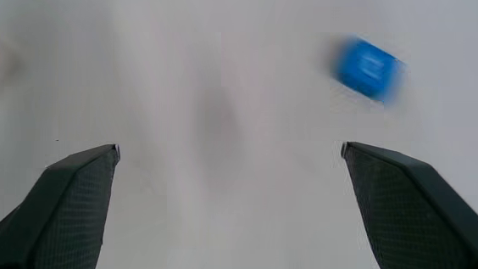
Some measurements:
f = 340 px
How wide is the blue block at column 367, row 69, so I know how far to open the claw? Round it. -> 4cm
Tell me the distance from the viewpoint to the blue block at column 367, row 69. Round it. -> 19cm
